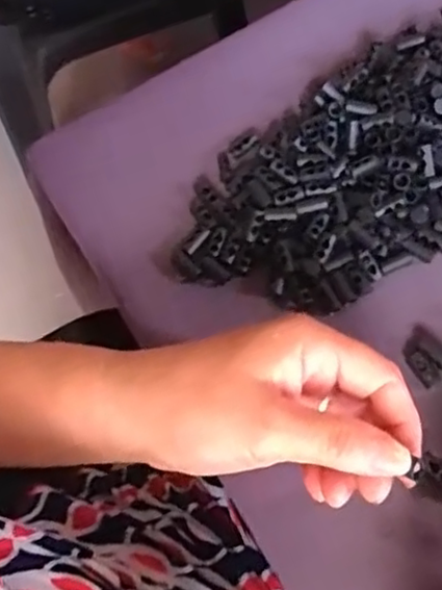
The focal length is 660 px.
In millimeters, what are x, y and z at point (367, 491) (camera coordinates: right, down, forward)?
(62, 82, 288)

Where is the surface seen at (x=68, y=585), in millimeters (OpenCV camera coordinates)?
(-61, 116, 289)

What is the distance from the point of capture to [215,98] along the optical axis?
1.341ft

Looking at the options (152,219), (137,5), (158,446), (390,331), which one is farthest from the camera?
(137,5)

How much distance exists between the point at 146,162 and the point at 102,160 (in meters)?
0.027

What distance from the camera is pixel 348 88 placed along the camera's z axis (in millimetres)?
380

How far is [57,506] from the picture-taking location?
356 millimetres

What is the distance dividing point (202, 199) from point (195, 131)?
5.0cm

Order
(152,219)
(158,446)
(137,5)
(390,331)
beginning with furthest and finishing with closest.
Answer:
(137,5) → (152,219) → (390,331) → (158,446)

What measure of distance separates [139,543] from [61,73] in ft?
2.028

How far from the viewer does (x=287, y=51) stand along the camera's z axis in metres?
0.412

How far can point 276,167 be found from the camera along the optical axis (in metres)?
0.373

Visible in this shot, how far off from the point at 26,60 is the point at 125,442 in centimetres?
64.0

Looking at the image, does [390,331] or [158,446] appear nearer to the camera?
[158,446]

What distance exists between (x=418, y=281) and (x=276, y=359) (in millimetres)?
123

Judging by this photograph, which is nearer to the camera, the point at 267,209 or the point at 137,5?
the point at 267,209

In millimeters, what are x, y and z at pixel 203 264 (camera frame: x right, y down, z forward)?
(-10, -17, 368)

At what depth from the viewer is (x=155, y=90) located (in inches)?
16.51

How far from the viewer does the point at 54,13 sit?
2.410 feet

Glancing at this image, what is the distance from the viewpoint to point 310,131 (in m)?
0.379

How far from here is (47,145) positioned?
0.410m

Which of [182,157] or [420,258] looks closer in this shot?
[420,258]

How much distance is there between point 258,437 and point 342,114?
20.6cm
